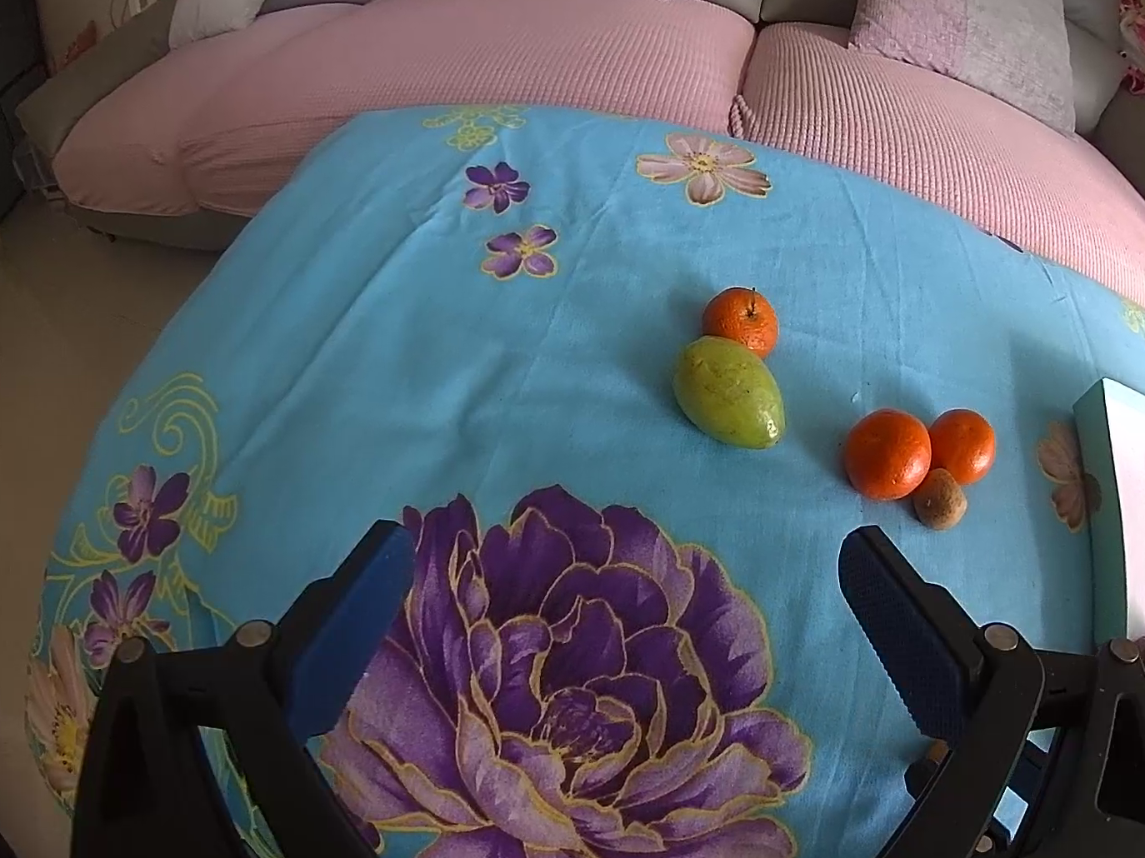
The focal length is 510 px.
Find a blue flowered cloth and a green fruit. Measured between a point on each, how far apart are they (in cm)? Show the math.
Blue flowered cloth: pixel (625, 662), depth ≈ 15.6 cm
Green fruit: pixel (727, 391), depth ≈ 19.7 cm
Difference across the image ≈ 10.0 cm
Depth difference = 19.7 − 15.6 = 4.1 cm
Distance = √(difference across the image² + depth difference²) = √(10.0² + 4.1²) = 10.8 cm
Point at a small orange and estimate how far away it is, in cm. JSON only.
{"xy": [885, 456], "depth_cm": 18.6}
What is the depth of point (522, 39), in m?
0.47
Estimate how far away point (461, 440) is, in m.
0.20
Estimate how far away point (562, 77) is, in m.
0.42
